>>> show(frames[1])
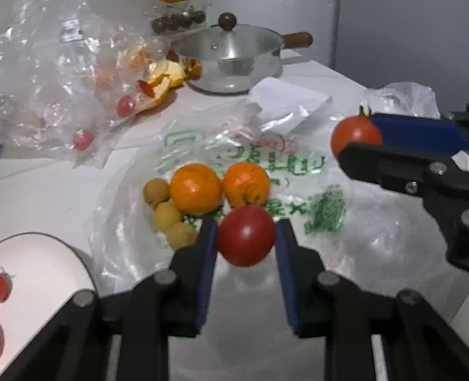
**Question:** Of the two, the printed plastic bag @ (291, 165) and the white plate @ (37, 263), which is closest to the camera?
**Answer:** The white plate is nearer the lens.

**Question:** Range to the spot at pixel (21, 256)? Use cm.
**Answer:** I'd estimate 19.0 centimetres.

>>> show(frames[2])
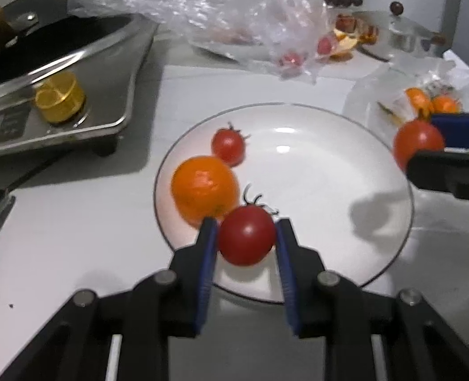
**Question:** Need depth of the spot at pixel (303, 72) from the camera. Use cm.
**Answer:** Approximately 33.9 centimetres.

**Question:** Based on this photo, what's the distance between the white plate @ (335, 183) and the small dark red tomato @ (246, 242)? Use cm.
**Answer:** Around 12.0 centimetres.

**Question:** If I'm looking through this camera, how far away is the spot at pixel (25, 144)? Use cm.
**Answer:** Roughly 17.2 centimetres.

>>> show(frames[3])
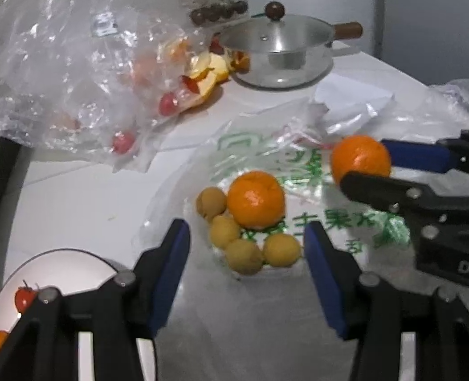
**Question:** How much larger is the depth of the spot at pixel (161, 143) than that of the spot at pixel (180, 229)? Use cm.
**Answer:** It's 19.9 centimetres farther away.

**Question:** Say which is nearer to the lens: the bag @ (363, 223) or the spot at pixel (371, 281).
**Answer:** Closer: the spot at pixel (371, 281)

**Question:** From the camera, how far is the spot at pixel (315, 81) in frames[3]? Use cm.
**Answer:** Roughly 35.4 centimetres from the viewpoint.

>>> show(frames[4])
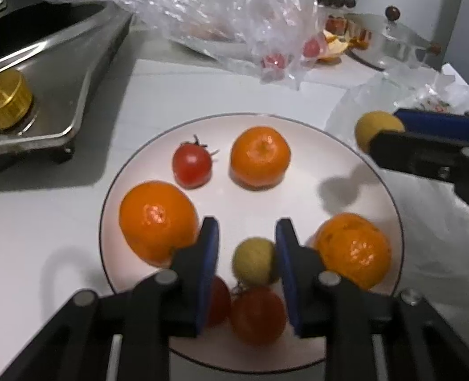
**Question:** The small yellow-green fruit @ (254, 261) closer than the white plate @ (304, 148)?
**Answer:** yes

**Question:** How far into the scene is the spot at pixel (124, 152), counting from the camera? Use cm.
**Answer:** Looks like 22.1 centimetres.

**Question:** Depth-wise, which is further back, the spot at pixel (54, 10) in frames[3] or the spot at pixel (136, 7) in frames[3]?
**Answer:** The spot at pixel (136, 7) in frames[3] sits farther back.

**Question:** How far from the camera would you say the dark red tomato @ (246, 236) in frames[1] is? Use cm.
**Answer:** About 11.4 centimetres.

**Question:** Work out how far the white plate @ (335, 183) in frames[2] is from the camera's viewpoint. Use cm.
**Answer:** Estimated at 20.4 centimetres.

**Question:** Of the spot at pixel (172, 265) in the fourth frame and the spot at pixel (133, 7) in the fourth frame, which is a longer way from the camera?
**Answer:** The spot at pixel (133, 7) in the fourth frame is farther.

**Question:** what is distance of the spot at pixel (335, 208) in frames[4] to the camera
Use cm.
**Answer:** 18.2 centimetres from the camera.

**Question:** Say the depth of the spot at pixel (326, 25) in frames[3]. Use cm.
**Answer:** 33.1 centimetres, roughly.

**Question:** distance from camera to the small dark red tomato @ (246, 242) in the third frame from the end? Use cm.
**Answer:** That's 11.3 centimetres.

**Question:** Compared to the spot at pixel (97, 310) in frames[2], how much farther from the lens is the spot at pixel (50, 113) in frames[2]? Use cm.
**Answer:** 9.5 centimetres farther.

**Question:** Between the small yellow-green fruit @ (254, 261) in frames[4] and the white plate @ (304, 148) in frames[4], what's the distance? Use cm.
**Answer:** approx 11.1 centimetres

